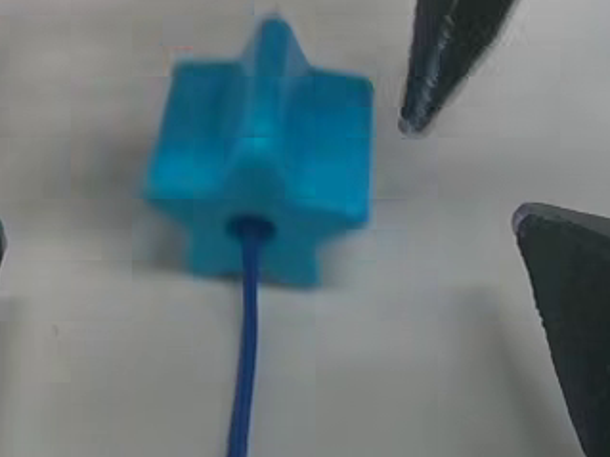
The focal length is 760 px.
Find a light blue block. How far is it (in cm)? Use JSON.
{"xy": [266, 130], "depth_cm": 9.5}
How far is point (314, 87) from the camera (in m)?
0.110
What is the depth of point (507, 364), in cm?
10.2
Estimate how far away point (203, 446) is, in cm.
9.7
